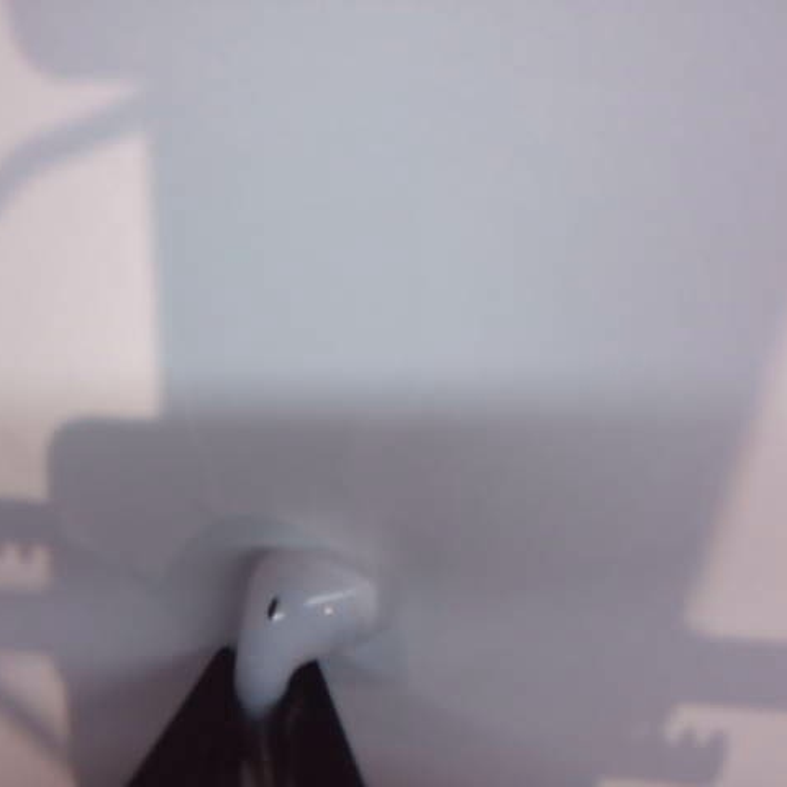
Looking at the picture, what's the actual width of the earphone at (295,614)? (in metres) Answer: 0.018 m
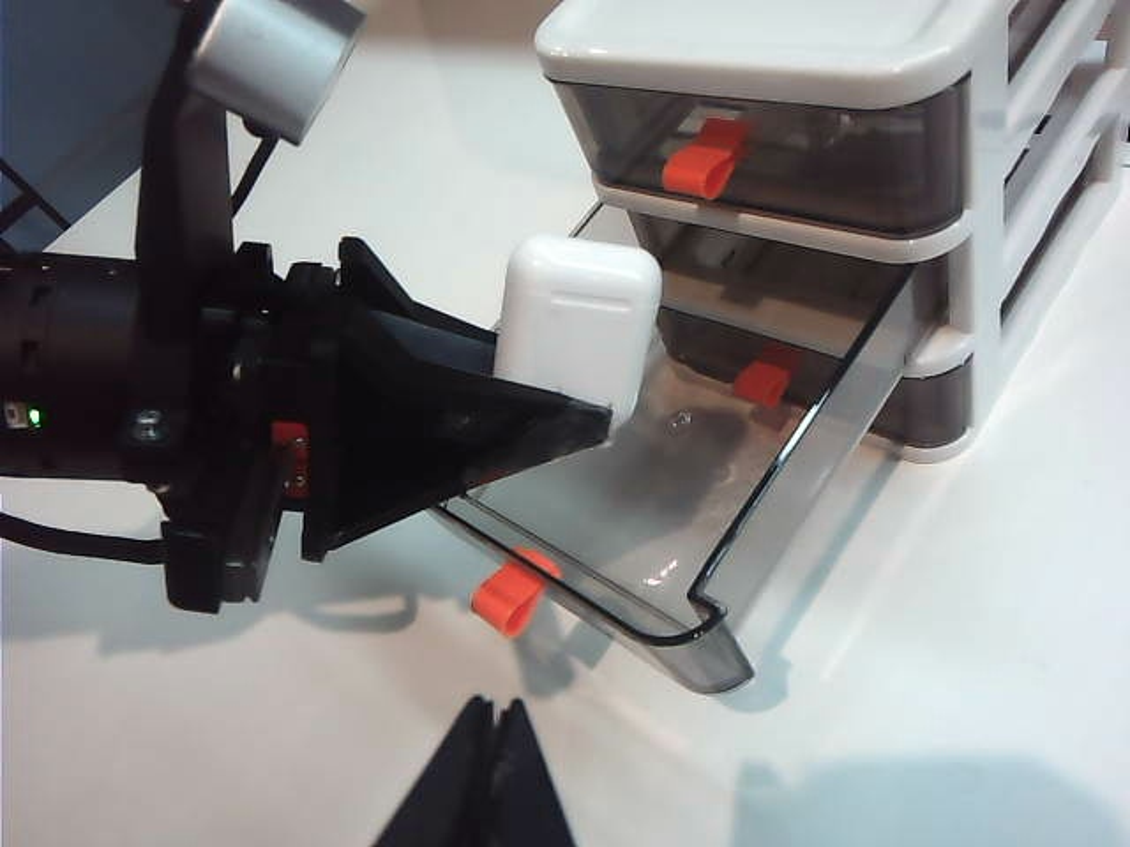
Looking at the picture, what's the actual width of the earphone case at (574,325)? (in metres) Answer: 0.042 m
